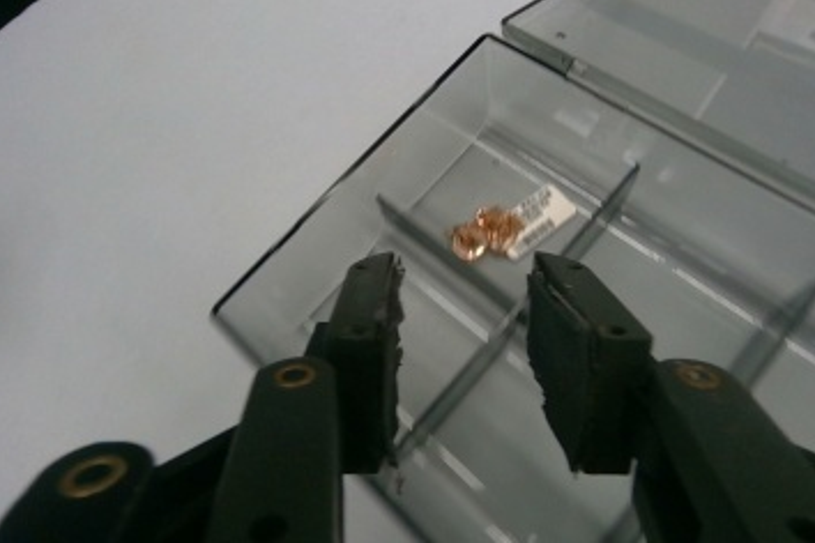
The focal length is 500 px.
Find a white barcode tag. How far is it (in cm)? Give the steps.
Pixel: (546, 208)
Edge pixels: (520, 206), (547, 237)
Size in the image = √((547 - 520)² + (237 - 206)²) = 41 px
Actual size ≈ 1.5 cm
Distance from the camera = focal length · actual size / size in the image = 500 · 1.5 / 41 = 18.3 cm
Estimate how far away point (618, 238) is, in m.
0.171
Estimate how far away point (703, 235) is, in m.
0.162
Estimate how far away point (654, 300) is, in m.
0.162
